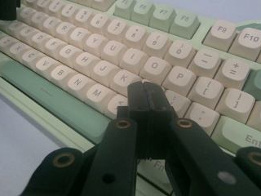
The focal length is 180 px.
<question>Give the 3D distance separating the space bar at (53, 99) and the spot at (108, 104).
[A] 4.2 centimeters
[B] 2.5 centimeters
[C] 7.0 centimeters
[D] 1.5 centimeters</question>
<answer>A</answer>
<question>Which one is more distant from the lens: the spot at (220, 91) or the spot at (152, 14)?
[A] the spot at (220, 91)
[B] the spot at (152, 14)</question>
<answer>B</answer>
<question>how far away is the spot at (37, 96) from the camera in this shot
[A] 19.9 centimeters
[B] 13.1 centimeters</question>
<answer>B</answer>
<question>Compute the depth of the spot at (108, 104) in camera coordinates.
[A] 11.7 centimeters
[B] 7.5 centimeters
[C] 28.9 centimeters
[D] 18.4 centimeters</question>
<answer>A</answer>
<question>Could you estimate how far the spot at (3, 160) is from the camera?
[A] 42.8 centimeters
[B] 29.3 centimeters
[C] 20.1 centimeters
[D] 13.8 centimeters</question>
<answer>D</answer>
